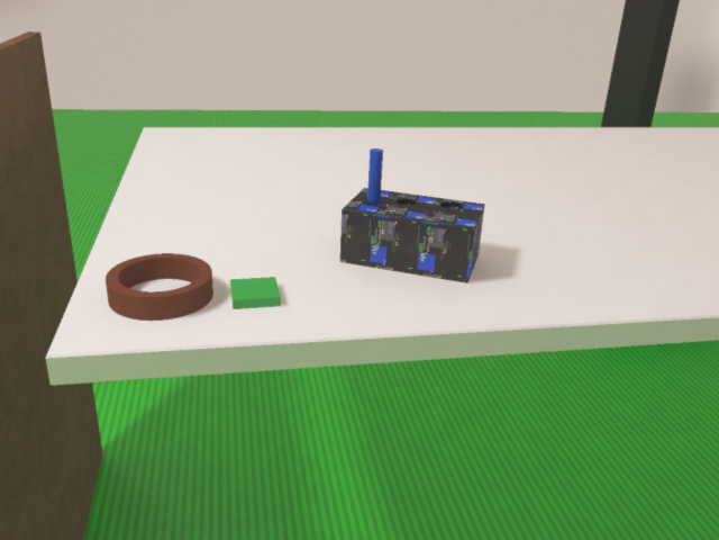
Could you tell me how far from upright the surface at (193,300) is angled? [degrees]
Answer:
0 deg.
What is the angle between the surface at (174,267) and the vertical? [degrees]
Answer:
0 deg.
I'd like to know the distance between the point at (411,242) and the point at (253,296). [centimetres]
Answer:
18 centimetres.
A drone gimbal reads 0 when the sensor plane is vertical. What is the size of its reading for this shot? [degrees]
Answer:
25 deg.
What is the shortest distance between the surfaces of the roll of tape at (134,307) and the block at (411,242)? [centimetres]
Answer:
15 centimetres.
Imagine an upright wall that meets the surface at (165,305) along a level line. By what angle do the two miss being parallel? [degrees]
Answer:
0 deg.
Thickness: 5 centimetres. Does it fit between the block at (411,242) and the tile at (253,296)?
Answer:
Yes.
